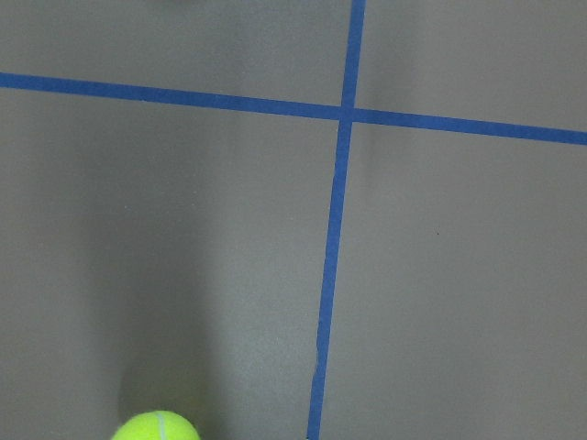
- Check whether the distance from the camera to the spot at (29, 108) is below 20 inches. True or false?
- True
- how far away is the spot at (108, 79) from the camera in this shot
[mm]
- 303 millimetres
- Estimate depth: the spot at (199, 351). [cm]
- 33.2 centimetres
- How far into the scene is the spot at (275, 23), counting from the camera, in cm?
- 30.7 centimetres
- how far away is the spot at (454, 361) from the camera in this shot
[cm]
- 34.7 centimetres
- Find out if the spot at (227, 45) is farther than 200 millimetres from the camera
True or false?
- True
